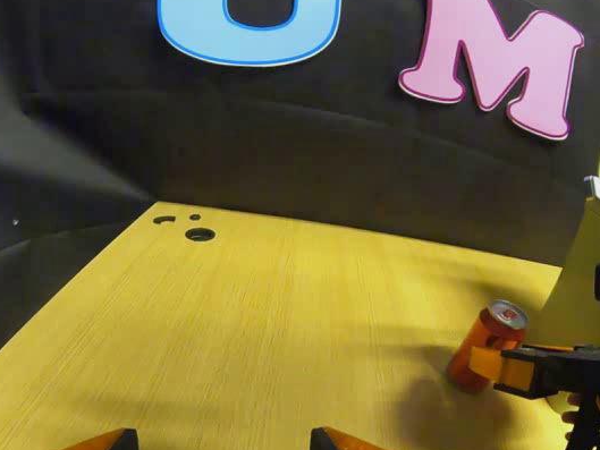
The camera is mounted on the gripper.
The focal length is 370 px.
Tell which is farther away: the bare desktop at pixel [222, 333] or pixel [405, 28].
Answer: Pixel [405, 28].
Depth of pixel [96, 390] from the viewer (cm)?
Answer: Approximately 28.0 cm.
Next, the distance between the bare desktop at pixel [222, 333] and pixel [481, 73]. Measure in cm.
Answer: Approximately 62.4 cm.
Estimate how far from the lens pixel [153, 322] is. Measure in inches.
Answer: Approximately 15.6 in.
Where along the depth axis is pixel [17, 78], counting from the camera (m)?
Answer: Approximately 0.494 m.
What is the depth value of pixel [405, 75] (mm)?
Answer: Approximately 544 mm.
